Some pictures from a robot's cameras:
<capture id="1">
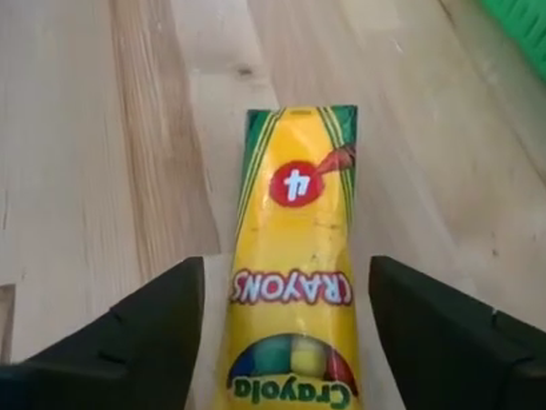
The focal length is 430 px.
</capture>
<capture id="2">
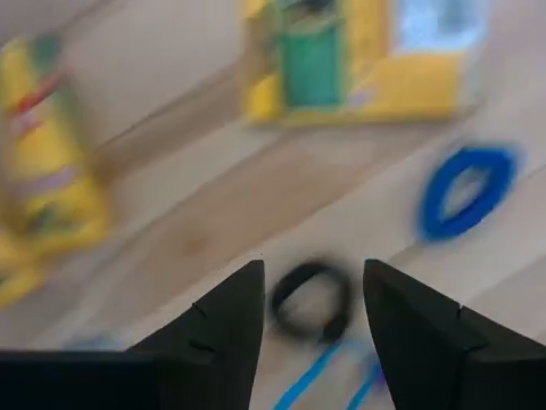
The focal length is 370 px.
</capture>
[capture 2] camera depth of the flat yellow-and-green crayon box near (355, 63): 17.3 cm
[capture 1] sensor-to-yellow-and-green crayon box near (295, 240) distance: 11.0 cm
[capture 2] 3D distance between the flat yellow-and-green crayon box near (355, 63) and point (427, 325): 13.7 cm
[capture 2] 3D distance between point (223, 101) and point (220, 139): 1.9 cm
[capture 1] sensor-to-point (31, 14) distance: 17.3 cm
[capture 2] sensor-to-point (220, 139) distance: 18.7 cm
